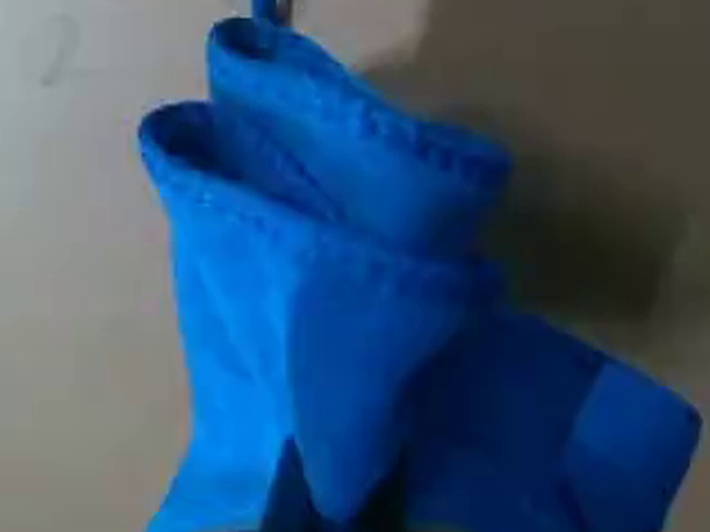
how far between the blue cloth at 349,286 and point 351,315
Measure in cm.
0.4 cm.
Find the distance between the blue cloth at 349,286 and the camera.
A) 5.9 cm B) 1.3 cm C) 2.8 cm D) 12.4 cm
D
In this picture, how far from the camera is point 198,28?
A) 58.6 cm B) 34.5 cm C) 20.3 cm D) 99.8 cm
C
How far does point 320,477 lie from the point of view of this shot?
A) 36.6 cm B) 61.8 cm C) 21.7 cm D) 12.9 cm
D
Please verify whether the lens is less than 20 cm from point 228,508.
A) No B) Yes
B
Ranking point 351,315 and point 686,173 by distance from the camera, which comes out farther?
A) point 686,173 B) point 351,315
A
camera to point 329,144 distance pls
A) 6.8 cm B) 13.1 cm
B
